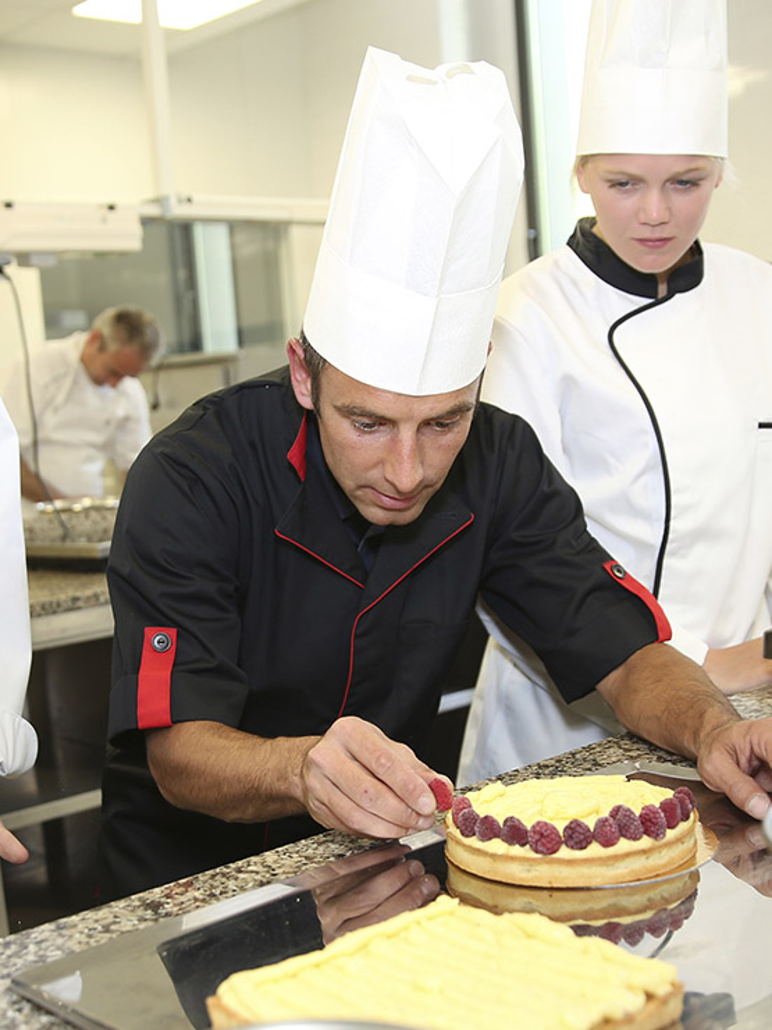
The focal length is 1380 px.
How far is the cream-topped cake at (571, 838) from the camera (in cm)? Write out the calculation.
Opposite edges: (446, 840), (700, 824)
Actual span: about 20.8 cm
Span in pixels = sqrt((700 - 446)^2 + (840 - 824)^2) = 255 px
Depth = focal length * actual span / span in pixels = 1380 * 20.8 / 255 = 112.6 cm
